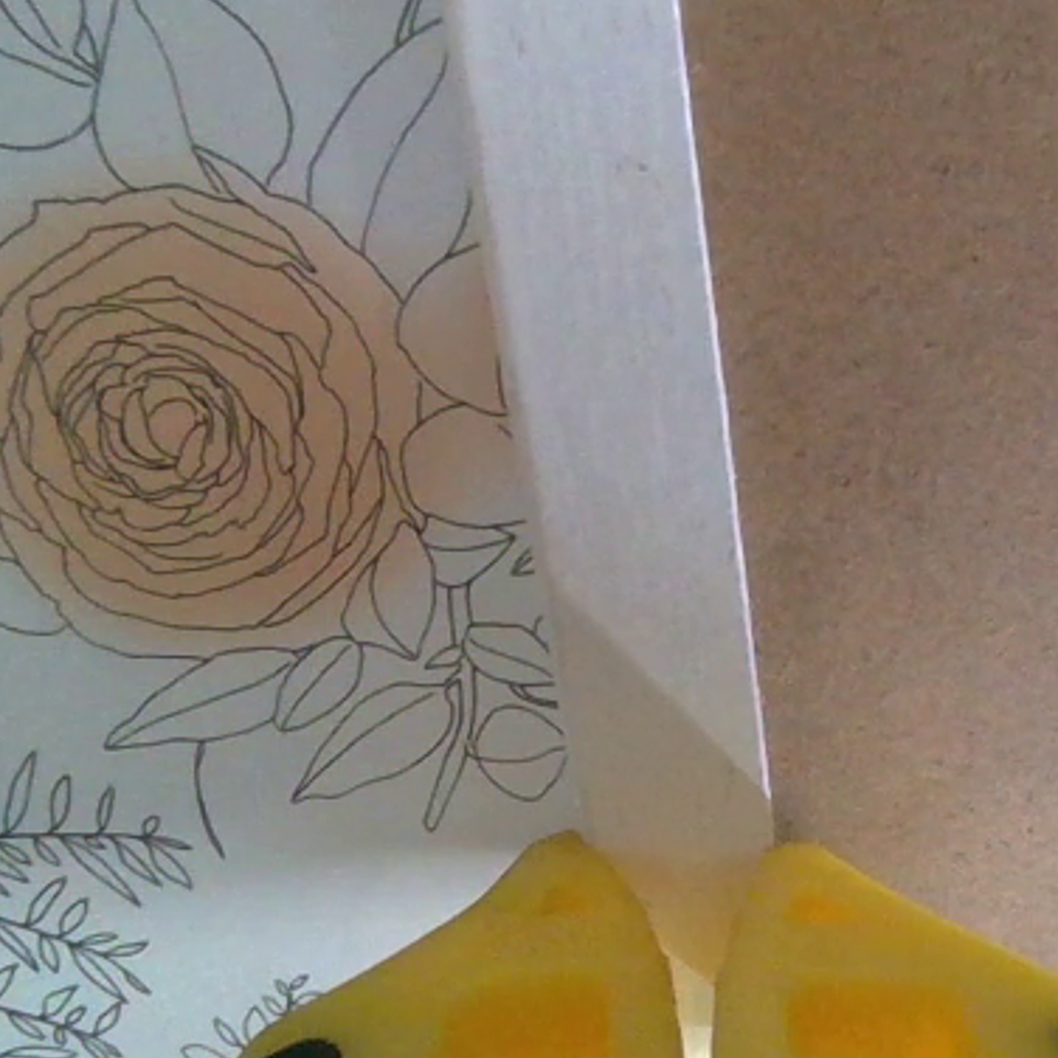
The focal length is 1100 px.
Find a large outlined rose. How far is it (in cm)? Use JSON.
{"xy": [178, 409], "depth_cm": 9.2}
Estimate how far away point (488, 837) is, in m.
0.104
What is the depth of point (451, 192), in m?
0.088
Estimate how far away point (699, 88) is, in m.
0.085
